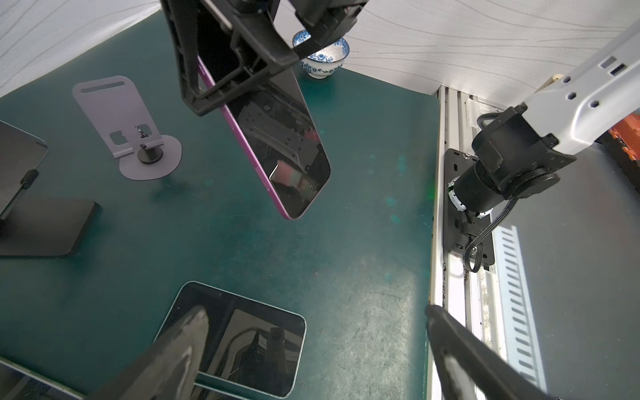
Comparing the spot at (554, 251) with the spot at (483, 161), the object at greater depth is the spot at (554, 251).
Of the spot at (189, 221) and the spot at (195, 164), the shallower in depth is the spot at (189, 221).
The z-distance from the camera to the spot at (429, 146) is 43.0 centimetres.
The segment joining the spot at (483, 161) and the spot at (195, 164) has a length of 40.3 centimetres.
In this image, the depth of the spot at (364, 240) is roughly 31.7 centimetres.
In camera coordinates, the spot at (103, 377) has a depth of 21.4 centimetres.
